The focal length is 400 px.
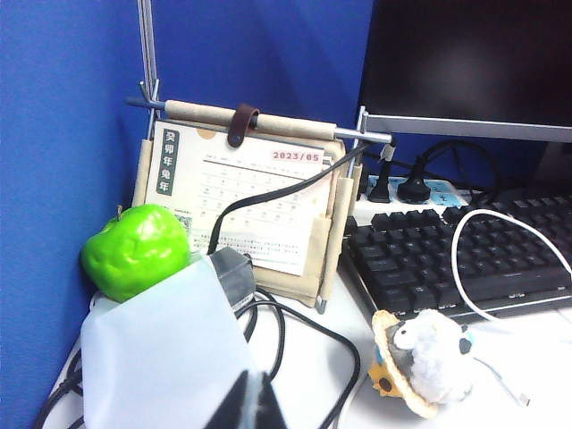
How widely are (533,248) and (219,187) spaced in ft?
1.02

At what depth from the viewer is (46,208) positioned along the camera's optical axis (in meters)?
0.27

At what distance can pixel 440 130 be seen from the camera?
0.41 metres

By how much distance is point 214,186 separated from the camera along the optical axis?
14.50 inches

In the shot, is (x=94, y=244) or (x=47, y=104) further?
(x=94, y=244)

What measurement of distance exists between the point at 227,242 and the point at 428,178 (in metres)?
0.33

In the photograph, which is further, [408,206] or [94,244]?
[408,206]

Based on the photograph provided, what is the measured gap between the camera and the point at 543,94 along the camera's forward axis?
393 mm

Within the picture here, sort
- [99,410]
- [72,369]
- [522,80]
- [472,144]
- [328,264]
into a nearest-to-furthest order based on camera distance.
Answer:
1. [99,410]
2. [72,369]
3. [328,264]
4. [522,80]
5. [472,144]

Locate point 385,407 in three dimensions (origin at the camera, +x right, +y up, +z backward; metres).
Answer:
(0.064, -0.134, -0.285)

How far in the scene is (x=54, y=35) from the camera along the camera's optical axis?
26.8 centimetres

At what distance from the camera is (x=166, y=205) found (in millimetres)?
381

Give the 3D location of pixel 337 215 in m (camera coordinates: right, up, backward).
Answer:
(0.038, 0.000, -0.349)

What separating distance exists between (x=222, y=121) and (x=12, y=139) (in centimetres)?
17.2

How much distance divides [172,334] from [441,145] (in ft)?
1.25

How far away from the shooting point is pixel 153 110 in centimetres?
38.7

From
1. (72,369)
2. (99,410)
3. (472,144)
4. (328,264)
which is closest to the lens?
(99,410)

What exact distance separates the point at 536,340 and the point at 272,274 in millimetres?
236

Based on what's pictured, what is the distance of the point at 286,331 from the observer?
340 millimetres

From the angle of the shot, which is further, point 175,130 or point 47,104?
point 175,130

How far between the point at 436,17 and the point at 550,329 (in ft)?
0.96

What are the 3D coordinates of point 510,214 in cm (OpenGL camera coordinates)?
(24.2, 0.2, -45.5)

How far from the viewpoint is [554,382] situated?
1.027ft
